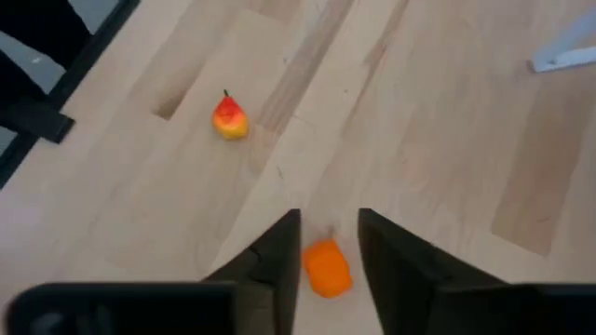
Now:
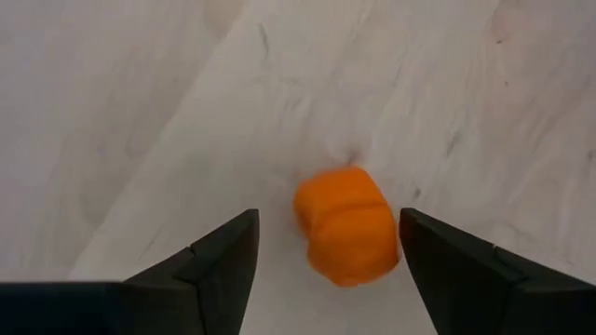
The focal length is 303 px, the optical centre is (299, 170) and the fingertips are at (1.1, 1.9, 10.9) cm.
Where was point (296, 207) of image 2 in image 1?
[303, 260]
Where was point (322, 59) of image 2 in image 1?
[311, 181]
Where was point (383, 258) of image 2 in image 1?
[344, 284]
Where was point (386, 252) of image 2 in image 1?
[346, 281]
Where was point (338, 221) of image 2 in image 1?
[322, 267]
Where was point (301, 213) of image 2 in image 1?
[305, 264]
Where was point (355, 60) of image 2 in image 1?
[328, 180]
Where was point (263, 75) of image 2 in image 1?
[281, 192]
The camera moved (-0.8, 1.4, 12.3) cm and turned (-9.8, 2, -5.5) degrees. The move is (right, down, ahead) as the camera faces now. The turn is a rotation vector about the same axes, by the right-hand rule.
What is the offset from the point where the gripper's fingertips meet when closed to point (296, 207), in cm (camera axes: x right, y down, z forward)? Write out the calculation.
Same point in image 1: (303, 260)
Lens distortion: small
Without the rotation = (303, 260) rotated by (9.8, -2, 5.5) degrees = (287, 205)
Disparity in x = 287 - 296 = -9 px, too small to triangulate
Depth ≈ 11.1 cm
Right of the camera = (x - centre x) · depth / focal length = (296 - 299) · 11.1 / 303 = -0.1 cm
Down from the camera = (y - centre y) · depth / focal length = (207 - 170) · 11.1 / 303 = 1.4 cm
From the fingertips = (right, down, depth) - fingertips = (-0.1, 1.4, 11.1) - (1.1, 1.9, 10.9) = (-1.2, -0.5, 0.2) cm
If I closed now, would that point be between the fingertips? yes
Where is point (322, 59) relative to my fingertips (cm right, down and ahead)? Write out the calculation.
Same point in image 1: (311, 181)
Lens distortion: small
Without the rotation = (311, 181) rotated by (9.8, -2, 5.5) degrees = (302, 130)
Disparity in y = 130 - 59 = 71 px
Pixels from centre = 130 - 170 = -40 px
Depth = (focal length · move down - pixels from centre · move ahead) / disparity = (303 · 1.4 - (-40) · 12.3) / 71 = (424.2 - (-492)) / 71 = 916.2 / 71 = 12.9 cm
Right of the camera = (x - centre x) · depth / focal length = (322 - 299) · 12.9 / 303 = 1.0 cm
Down from the camera = (y - centre y) · depth / focal length = (59 - 170) · 12.9 / 303 = -4.7 cm
From the fingertips = (right, down, depth) - fingertips = (1.0, -4.7, 12.9) - (1.1, 1.9, 10.9) = (-0.1, -6.6, 2.0) cm
If I closed now, would that point be between the fingertips? no
